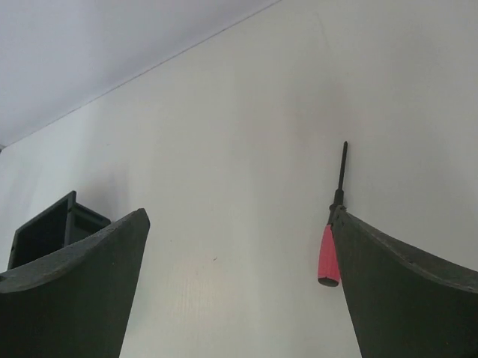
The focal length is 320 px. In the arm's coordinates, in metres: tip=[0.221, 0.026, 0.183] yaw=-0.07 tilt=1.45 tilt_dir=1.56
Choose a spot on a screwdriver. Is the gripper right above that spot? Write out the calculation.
Screwdriver: pixel (327, 264)
Spot straight below the gripper: (336, 289)
Offset right in the image ≈ 0.000 m
Offset up in the image ≈ 0.019 m
Image right, in the arm's axes = (cos(yaw), sin(yaw)) = (cos(-0.07), sin(-0.07)) = (0.998, -0.070)
Image up, in the arm's axes = (-sin(yaw), cos(yaw)) = (0.070, 0.998)
Move = offset right * image right + offset up * image up = 0.000 * (0.998, -0.070) + 0.019 * (0.070, 0.998) = (0.001, 0.019) m
Goal = tip + move = (0.221, 0.026) + (0.001, 0.019) = (0.222, 0.045) m
Distance to move = sqrt(0.001^2 + 0.019^2) = 0.019 m
Lined up (within 0.02 m)? 0.019 < 0.02, so yes
